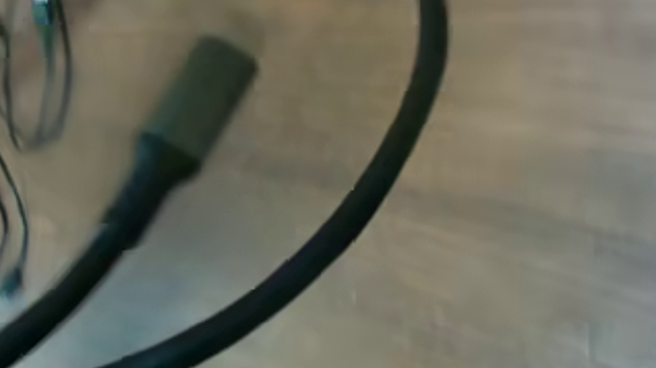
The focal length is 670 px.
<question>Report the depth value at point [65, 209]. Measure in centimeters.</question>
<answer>Somewhere near 49.5 centimeters.</answer>
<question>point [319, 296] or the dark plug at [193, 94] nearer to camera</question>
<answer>The nearer one is point [319, 296].</answer>
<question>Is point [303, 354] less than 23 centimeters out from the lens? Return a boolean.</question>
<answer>False</answer>
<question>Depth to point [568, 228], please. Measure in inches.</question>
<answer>About 7.9 inches from the camera.</answer>
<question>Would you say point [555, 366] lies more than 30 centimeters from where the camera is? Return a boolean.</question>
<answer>False</answer>
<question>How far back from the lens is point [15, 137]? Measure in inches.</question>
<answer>22.6 inches, roughly.</answer>
